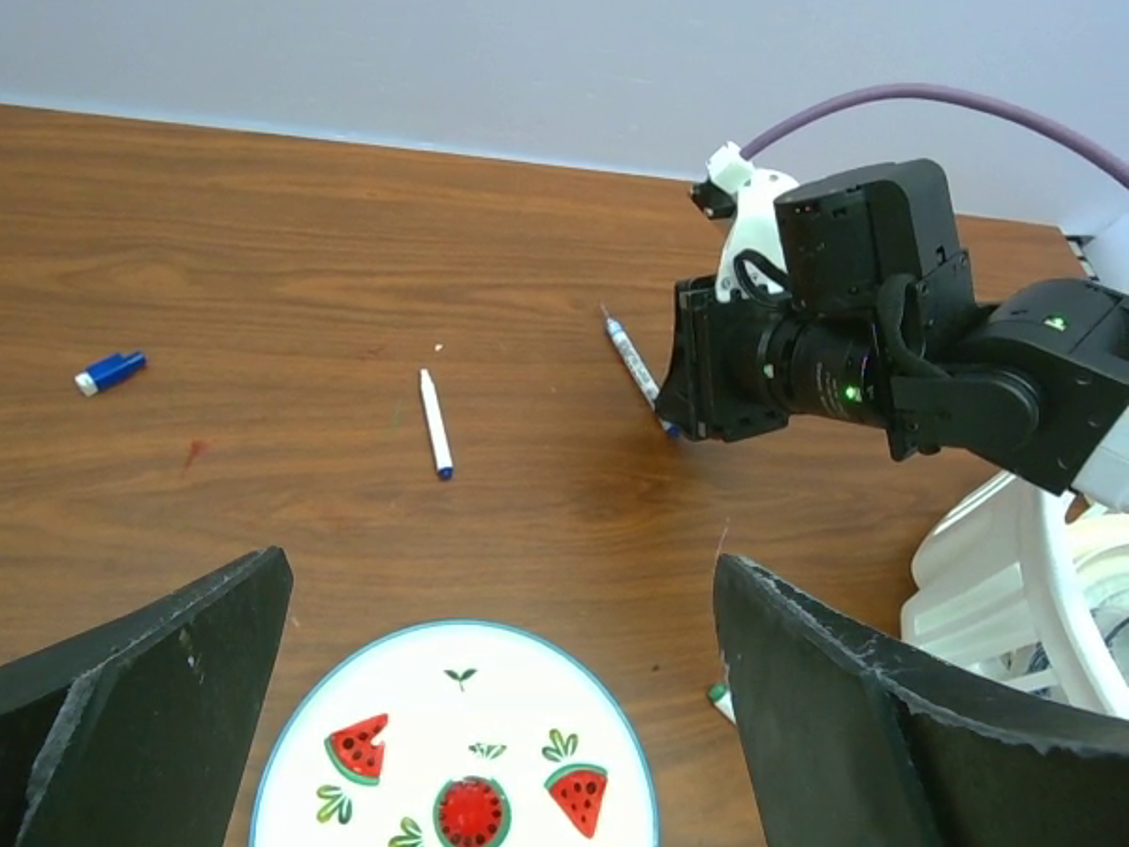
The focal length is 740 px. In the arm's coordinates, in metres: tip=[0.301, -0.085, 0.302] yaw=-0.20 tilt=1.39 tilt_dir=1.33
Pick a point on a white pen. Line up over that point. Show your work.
White pen: pixel (433, 411)
Where the gripper would land: (398, 769)
Offset right in the image ≈ 0.003 m
Offset up in the image ≈ 0.223 m
Image right, in the arm's axes = (cos(yaw), sin(yaw)) = (cos(-0.20), sin(-0.20)) = (0.980, -0.199)
Image up, in the arm's axes = (-sin(yaw), cos(yaw)) = (0.199, 0.980)
Move = offset right · image right + offset up · image up = 0.003 · (0.980, -0.199) + 0.223 · (0.199, 0.980) = (0.047, 0.218) m
Goal = tip + move = (0.301, -0.085) + (0.047, 0.218) = (0.348, 0.133) m
Length of the move = √(0.047² + 0.218²) = 0.223 m
Already lined up (within 0.02 m)? 0.223 ≥ 0.02, so no
